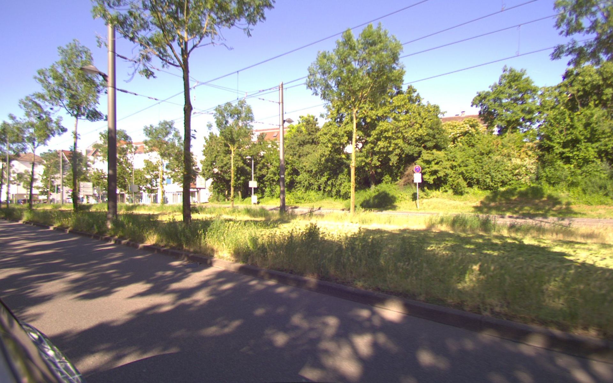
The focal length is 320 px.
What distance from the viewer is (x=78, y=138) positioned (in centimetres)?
1596

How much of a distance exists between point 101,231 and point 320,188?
90.0 feet

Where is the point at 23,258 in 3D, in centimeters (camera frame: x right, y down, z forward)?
(-691, 164, 790)

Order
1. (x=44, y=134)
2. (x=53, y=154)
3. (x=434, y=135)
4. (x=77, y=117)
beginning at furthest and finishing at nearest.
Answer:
(x=53, y=154), (x=434, y=135), (x=44, y=134), (x=77, y=117)

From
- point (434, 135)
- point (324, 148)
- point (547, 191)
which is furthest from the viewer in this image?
point (324, 148)

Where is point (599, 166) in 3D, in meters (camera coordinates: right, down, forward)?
(18.49, -1.44, 19.80)

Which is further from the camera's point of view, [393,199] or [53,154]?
[53,154]

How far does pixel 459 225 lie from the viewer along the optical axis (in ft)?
39.9

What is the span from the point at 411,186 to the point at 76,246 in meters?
25.5

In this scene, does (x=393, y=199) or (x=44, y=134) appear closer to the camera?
(x=44, y=134)

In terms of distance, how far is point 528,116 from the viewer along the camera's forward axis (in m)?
26.8

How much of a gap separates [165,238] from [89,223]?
5336 millimetres

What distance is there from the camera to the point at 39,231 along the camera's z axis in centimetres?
1437

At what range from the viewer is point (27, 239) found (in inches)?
458

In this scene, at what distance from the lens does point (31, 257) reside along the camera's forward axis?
7935mm

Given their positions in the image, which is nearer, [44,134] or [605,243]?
[605,243]

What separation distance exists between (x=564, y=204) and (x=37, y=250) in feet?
84.7

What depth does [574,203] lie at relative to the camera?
19.2 metres

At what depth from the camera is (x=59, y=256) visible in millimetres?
8089

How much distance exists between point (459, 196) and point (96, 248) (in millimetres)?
23633

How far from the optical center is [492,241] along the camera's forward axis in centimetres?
879

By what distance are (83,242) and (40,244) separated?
1.23 metres

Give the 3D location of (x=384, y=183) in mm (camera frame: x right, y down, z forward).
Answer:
(7931, -683, 30448)
